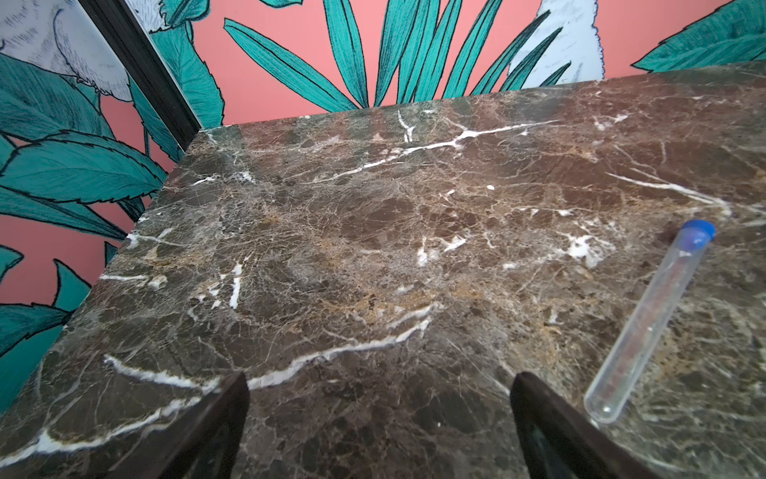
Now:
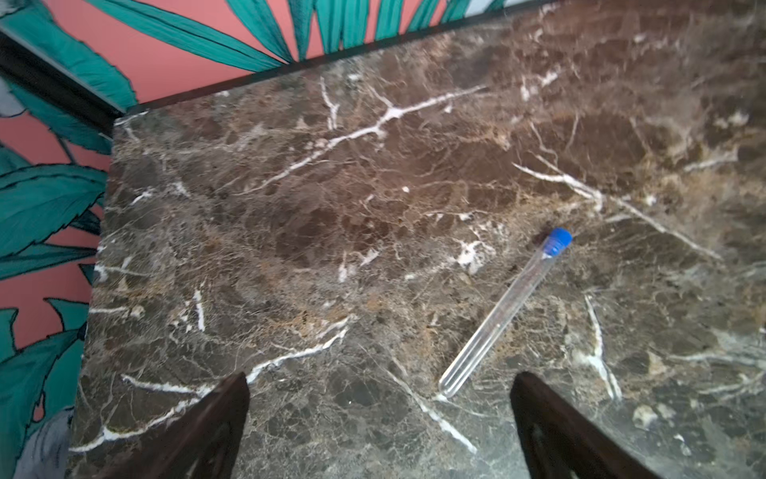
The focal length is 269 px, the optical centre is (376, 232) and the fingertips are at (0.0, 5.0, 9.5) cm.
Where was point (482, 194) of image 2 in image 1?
[579, 195]
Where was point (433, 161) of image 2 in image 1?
[517, 167]
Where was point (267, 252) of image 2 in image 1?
[330, 232]
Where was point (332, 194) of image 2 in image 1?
[409, 187]
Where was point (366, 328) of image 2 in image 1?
[458, 320]
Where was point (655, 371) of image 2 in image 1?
out of view
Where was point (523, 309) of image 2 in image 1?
[679, 311]
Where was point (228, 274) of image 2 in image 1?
[281, 250]
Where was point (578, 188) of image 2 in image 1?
[692, 195]
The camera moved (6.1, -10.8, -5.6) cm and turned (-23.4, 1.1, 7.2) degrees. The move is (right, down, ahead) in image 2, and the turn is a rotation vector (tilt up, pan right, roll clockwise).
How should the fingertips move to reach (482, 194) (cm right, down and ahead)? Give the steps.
Match in image 1: (579, 195)
Lens distortion: small
With the camera's turn undone = (579, 195) rotated by (23.4, -1.1, -7.2) degrees = (592, 39)
Disparity in y = 39 - 194 = -155 px
Pixels from centre = 39 - 232 = -193 px
Depth = (focal length · move down - pixels from centre · move ahead) / disparity = (269 · (-10.8) - (-193) · (-5.6)) / (-155) = (-2905.2 - 1080.8) / (-155) = -3986 / (-155) = 25.7 cm
Right of the camera = (x - centre x) · depth / focal length = (482 - 376) · 25.7 / 269 = 10.1 cm
Down from the camera = (y - centre y) · depth / focal length = (194 - 232) · 25.7 / 269 = -3.6 cm
Offset = (right, down, depth) - fingertips = (10.1, -3.6, 25.7) - (0.0, 5.0, 9.5) = (10.1, -8.6, 16.2) cm
Is that point where the fingertips would close? no
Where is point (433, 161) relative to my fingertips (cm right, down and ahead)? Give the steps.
Match in image 1: (517, 167)
Lens distortion: small
With the camera's turn undone = (517, 167) rotated by (23.4, -1.1, -7.2) degrees = (523, 8)
Disparity in y = 8 - 161 = -153 px
Pixels from centre = 8 - 232 = -224 px
Depth = (focal length · move down - pixels from centre · move ahead) / disparity = (269 · (-10.8) - (-224) · (-5.6)) / (-153) = (-2905.2 - 1254.4) / (-153) = -4159.6 / (-153) = 27.2 cm
Right of the camera ≈ 5.8 cm
Down from the camera ≈ -6.8 cm
Offset = (right, down, depth) - fingertips = (5.8, -6.8, 27.2) - (0.0, 5.0, 9.5) = (5.8, -11.8, 17.7) cm
Is that point where the fingertips would close? no
